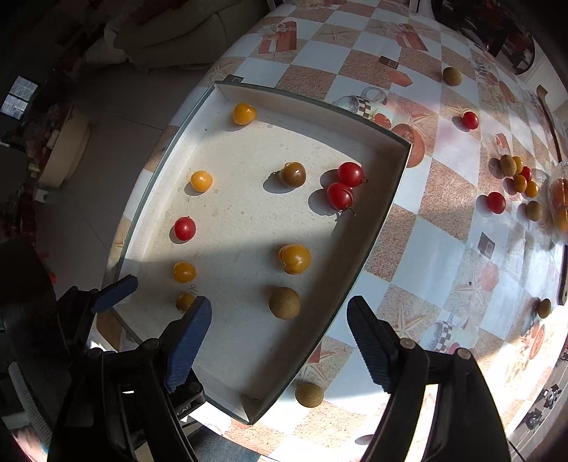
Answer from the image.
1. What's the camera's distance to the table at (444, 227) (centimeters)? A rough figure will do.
Approximately 16 centimeters.
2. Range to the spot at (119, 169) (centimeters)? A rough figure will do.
Approximately 102 centimeters.
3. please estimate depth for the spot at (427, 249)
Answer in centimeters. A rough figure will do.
Approximately 16 centimeters.
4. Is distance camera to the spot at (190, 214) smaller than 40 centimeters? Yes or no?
Yes.
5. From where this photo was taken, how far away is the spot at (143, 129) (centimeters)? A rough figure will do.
Approximately 100 centimeters.
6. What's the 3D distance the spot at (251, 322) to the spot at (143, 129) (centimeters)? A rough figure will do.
Approximately 135 centimeters.
